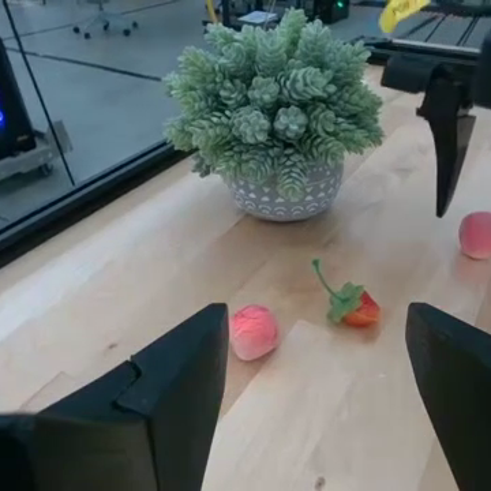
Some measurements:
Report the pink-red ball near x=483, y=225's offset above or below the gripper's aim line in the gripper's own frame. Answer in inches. down 1.3
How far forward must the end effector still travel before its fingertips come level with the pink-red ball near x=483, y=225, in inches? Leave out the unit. 7.6
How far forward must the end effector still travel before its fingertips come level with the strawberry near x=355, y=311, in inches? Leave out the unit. 5.2
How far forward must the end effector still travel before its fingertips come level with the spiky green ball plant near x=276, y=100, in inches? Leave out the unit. 7.5
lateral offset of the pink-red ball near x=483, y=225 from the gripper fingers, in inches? right 5.0
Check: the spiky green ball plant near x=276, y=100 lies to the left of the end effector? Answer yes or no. Yes
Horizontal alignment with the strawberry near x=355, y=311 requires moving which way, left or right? right
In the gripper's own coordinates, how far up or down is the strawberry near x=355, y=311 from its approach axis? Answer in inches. down 2.6
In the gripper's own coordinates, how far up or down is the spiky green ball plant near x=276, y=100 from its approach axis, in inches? up 1.9
